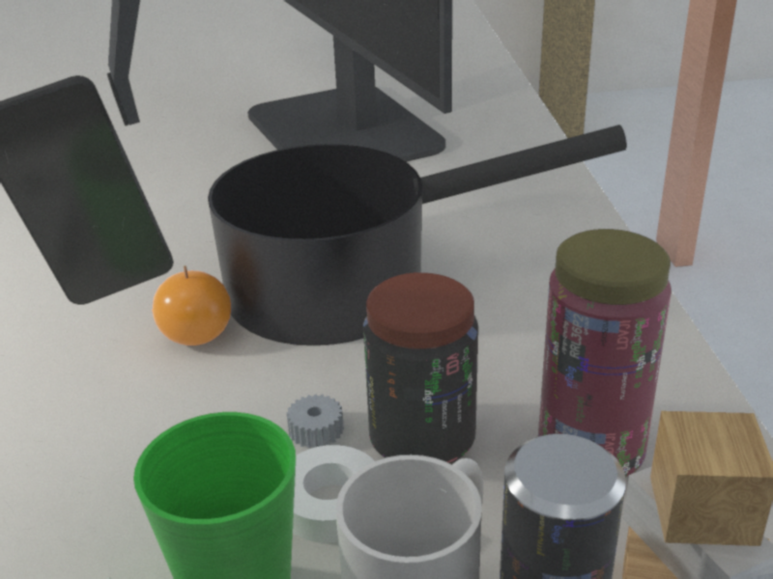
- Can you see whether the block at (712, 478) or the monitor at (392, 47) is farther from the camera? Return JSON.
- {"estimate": "monitor"}
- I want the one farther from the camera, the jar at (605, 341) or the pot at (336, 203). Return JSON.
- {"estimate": "pot"}
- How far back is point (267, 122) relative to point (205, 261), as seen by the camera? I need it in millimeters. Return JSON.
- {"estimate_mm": 241}
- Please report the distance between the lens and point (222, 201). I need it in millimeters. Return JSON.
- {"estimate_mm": 773}
